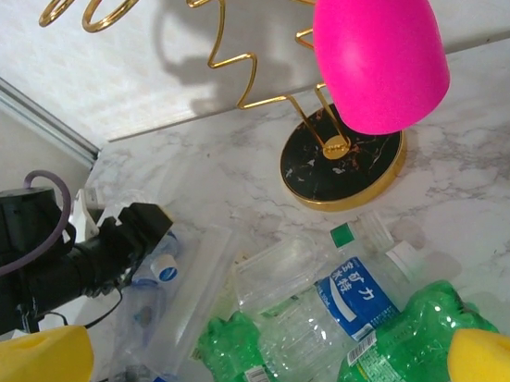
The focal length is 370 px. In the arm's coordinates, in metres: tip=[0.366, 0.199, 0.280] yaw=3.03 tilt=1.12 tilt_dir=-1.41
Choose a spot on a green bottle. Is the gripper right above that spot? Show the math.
Green bottle: at (398, 352)
Where the gripper would land: below the image
Offset right in the image ≈ -0.006 m
Offset up in the image ≈ 0.042 m
Image right, in the arm's axes = (cos(yaw), sin(yaw)) = (cos(3.03), sin(3.03)) = (-0.994, 0.111)
Image up, in the arm's axes = (-sin(yaw), cos(yaw)) = (-0.111, -0.994)
Move = offset right × image right + offset up × image up = -0.006 × (-0.994, 0.111) + 0.042 × (-0.111, -0.994) = (0.001, -0.042) m
New position = tip + move = (0.366, 0.199) + (0.001, -0.042) = (0.367, 0.157) m
Length of the move = √(0.001² + (-0.042)²) = 0.042 m
Lined up (within 0.02 m)? 0.042 ≥ 0.02, so no
